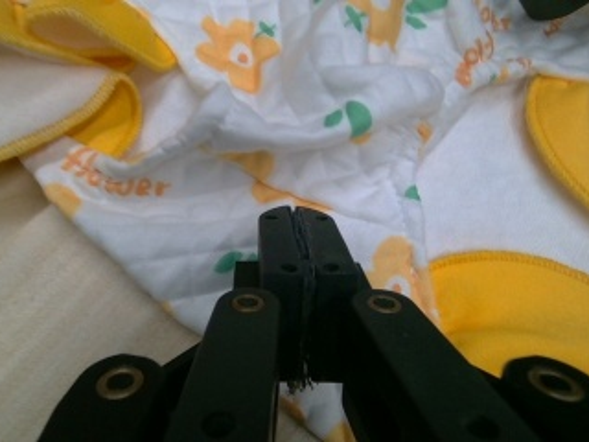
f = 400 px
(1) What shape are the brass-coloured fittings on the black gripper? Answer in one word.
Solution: Round
(2) Give me the range from the camera to the spot located at (120,212). Measure in cm. Round it.
Solution: 9 cm from the camera.
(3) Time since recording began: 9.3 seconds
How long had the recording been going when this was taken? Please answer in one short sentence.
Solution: The recording had been going for 9.3 seconds.
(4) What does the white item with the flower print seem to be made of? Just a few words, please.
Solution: Soft quilted fabric
(5) Camera-to-surface at (376,120) range in cm? Round it.
Solution: Its depth is about 10 cm.
(6) Please compute the straight-line distance between the surface at (8,295) and the printed cloth located at (284,118). Measure in cm. Round it.
Solution: They're about 9 cm apart.
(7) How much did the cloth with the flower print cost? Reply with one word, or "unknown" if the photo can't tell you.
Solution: Unknown
